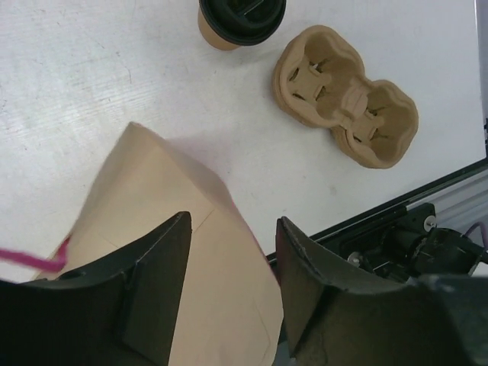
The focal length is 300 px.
- As the camera sees it, on which side, left or right, is the brown moulded-pulp cup carrier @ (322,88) free to be touched without a sideways swipe also catching the black lid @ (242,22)?
= right
- Suppose a check flags an error unless the brown moulded-pulp cup carrier sits left of the gripper from the camera's view. Would the check pass?
= no
- Stretching a string straight from the camera to each, which of the black lid or the brown moulded-pulp cup carrier needs more string?
= the brown moulded-pulp cup carrier
- If a function returns true when its first argument is farther from the camera, does `check(the black lid, the brown moulded-pulp cup carrier)` return true?
= no
- If detections are sorted by top-left-origin y in descending order, which comes first, the black lid or the brown moulded-pulp cup carrier?
= the brown moulded-pulp cup carrier
